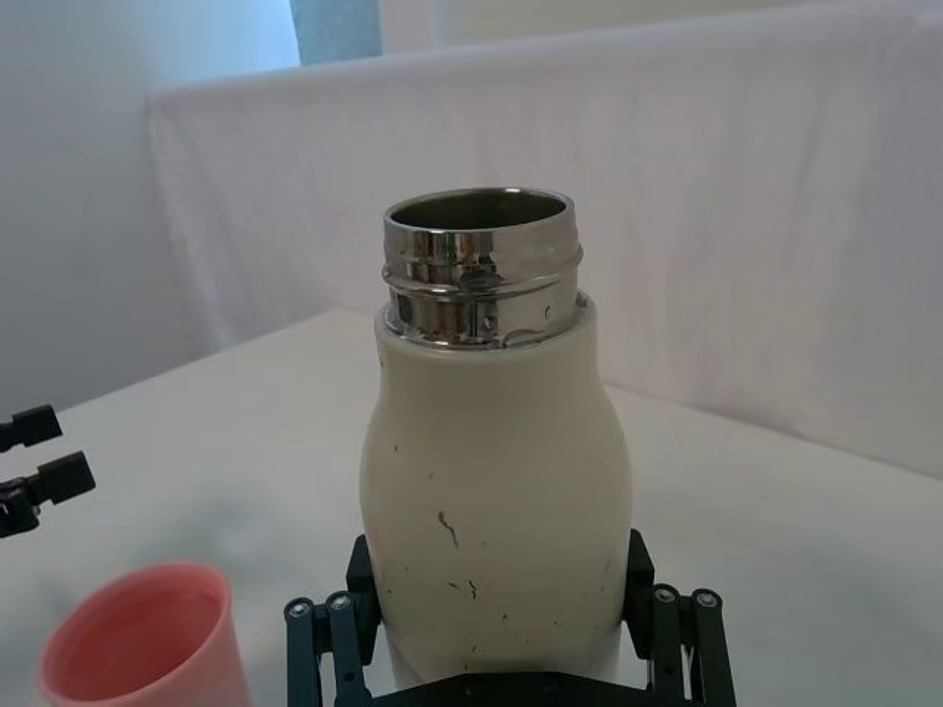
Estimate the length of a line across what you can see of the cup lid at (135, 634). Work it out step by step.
Actual size ≈ 6.8 cm
Endpoints: (52, 634), (235, 634)
Size in pixels = 235 − 52 = 183 px
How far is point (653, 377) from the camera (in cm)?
52.1
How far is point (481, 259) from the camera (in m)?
0.106
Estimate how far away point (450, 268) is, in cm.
10.7
